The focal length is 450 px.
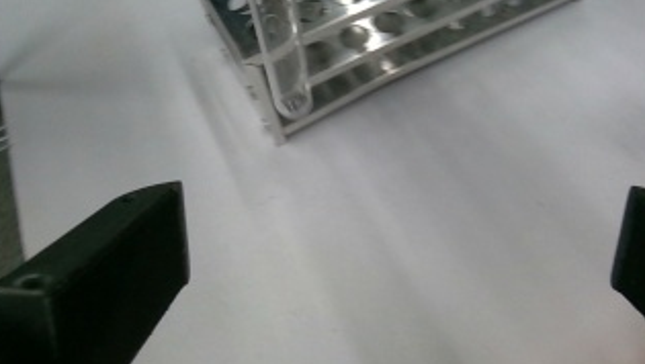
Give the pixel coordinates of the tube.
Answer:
[267,11]

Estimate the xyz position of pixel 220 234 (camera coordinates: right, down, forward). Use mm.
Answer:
(-55, 28, 249)

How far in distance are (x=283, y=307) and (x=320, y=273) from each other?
0.025 meters

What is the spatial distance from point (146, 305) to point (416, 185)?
0.189 m

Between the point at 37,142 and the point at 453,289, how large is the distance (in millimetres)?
274

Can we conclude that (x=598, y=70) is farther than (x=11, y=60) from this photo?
No

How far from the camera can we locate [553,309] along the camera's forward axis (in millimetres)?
204

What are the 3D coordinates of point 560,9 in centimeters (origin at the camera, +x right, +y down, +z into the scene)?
(16.9, -12.3, 30.0)

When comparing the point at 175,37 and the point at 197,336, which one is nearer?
the point at 197,336

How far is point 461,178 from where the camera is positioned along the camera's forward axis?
24.5cm

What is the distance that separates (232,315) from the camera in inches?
8.89

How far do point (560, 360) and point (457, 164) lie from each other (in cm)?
11.0

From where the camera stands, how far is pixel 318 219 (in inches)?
9.65

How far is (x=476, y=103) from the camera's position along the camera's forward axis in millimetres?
269

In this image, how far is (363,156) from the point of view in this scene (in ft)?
0.856

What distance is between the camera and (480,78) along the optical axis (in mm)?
278

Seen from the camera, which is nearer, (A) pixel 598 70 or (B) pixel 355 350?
(B) pixel 355 350

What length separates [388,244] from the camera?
0.763ft
